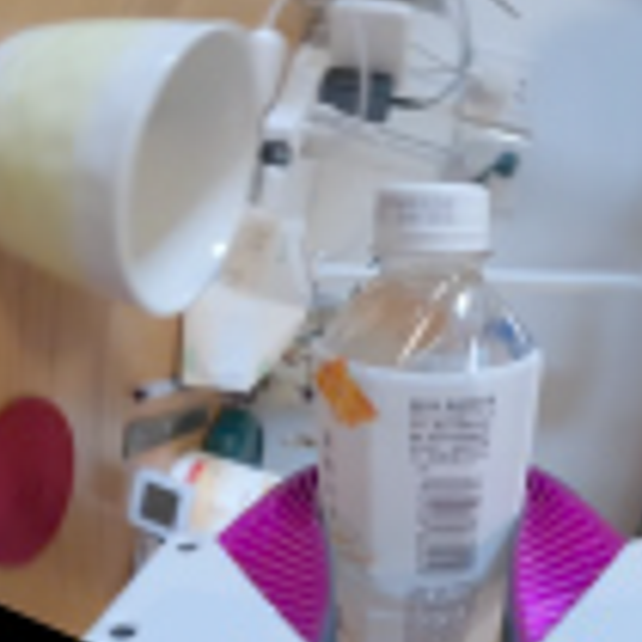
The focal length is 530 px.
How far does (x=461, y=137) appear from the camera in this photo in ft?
1.709

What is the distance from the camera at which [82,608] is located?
0.870 ft

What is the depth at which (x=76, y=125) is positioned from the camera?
11.0cm

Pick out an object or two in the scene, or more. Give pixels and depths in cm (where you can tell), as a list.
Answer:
- clear glass vessel [418,467]
- clear plastic water bottle [418,424]
- white paper cup [125,162]: 10.8 cm

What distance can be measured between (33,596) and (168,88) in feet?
0.809

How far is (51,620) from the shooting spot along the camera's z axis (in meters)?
0.229

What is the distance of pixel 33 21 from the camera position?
0.144m

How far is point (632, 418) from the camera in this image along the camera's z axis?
1.760ft

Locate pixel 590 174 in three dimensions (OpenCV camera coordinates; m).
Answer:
(0.286, -0.154, 0.506)

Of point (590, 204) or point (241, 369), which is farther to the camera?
point (590, 204)

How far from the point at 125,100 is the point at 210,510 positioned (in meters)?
0.322

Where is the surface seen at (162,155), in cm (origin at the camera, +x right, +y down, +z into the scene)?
(-6.2, -6.0, 18.9)

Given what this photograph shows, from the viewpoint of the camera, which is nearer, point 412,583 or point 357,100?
point 412,583

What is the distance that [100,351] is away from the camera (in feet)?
0.871

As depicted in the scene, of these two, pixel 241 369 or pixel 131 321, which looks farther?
pixel 241 369

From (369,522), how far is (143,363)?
24.1cm

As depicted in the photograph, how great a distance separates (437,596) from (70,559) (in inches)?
9.19

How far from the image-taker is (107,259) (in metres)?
0.121
